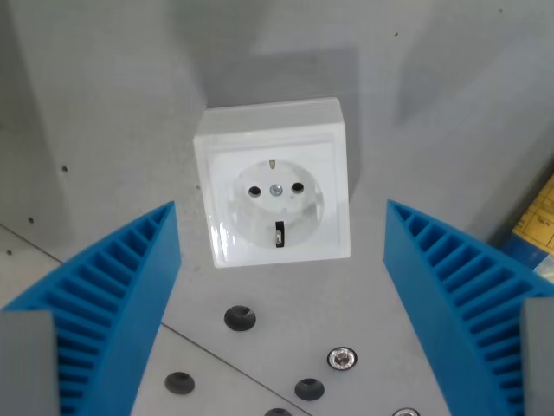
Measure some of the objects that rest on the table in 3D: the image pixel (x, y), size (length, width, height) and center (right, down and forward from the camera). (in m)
white power socket: [273, 180]; [0.063, 0.060, 0.048]; [0.000, -0.013, 0.240] m

